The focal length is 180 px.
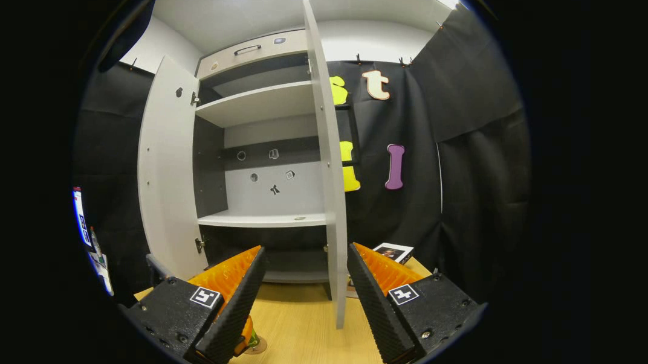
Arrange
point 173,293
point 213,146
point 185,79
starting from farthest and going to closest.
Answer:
point 213,146 → point 185,79 → point 173,293

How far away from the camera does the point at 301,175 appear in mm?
736

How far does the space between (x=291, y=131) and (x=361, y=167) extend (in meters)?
0.413

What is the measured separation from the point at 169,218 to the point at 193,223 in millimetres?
118

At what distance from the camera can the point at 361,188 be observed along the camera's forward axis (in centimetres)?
93.6

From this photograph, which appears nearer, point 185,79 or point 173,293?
point 173,293

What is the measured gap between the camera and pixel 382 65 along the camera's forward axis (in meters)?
0.899

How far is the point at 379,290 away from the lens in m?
0.079

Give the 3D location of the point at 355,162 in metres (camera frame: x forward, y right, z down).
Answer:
(0.895, 0.155, -0.111)

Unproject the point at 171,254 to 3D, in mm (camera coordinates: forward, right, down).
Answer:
(326, -414, 233)

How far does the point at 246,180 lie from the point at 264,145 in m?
0.186

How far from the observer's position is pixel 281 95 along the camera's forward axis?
0.509m

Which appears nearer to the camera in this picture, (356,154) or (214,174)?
(214,174)

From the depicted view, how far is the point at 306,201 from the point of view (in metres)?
0.742

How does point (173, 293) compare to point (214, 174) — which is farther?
point (214, 174)

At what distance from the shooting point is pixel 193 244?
0.448 meters

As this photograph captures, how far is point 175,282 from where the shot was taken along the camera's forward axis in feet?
0.186

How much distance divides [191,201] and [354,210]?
75.7 centimetres

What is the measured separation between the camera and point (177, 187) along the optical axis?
1.373ft

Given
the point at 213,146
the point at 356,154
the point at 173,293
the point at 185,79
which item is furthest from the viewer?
the point at 356,154

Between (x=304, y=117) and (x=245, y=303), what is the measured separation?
75.4 cm

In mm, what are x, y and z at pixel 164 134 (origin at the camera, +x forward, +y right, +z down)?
(348, -451, -161)

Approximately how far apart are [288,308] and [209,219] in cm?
42.2
